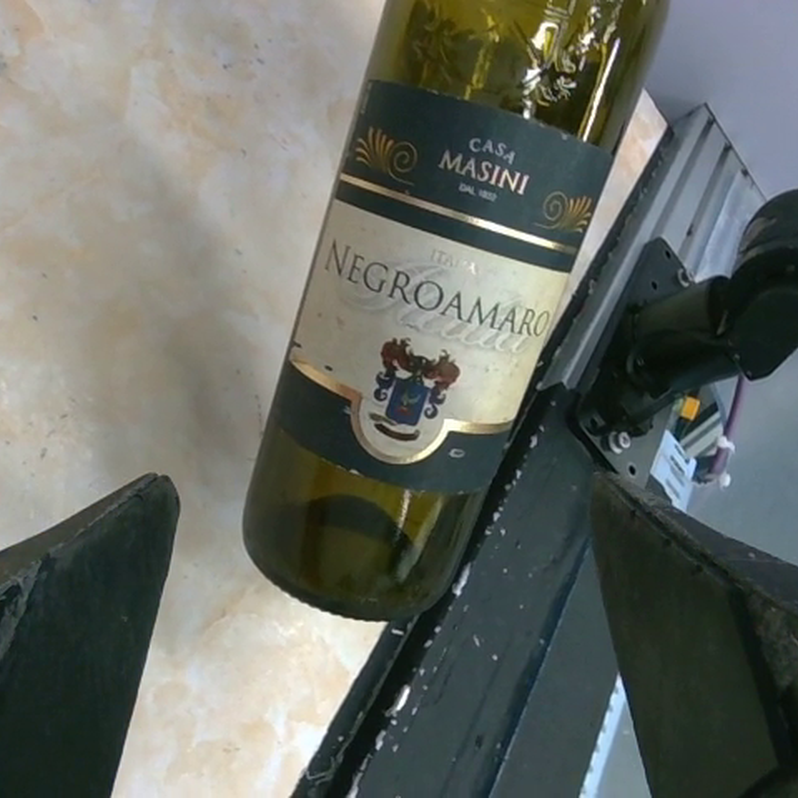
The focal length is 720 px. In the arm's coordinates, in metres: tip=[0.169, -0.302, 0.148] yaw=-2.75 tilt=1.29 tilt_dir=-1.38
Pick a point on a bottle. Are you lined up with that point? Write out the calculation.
Bottle: pixel (501, 83)
Going straight down, the gripper lands at: (159, 565)
Error right in the image ≈ 0.017 m
Error up in the image ≈ 0.096 m
Image right, in the arm's axes = (cos(yaw), sin(yaw)) = (cos(-2.75), sin(-2.75)) = (-0.924, -0.382)
Image up, in the arm's axes = (-sin(yaw), cos(yaw)) = (0.382, -0.924)
Move = error right × image right + error up × image up = 0.017 × (-0.924, -0.382) + 0.096 × (0.382, -0.924) = (0.021, -0.095) m
New position = tip + move = (0.169, -0.302) + (0.021, -0.095) = (0.190, -0.397) m
Length of the move = √(0.021² + (-0.095)²) = 0.097 m
Lined up (within 0.02 m)? 0.097 ≥ 0.02, so no
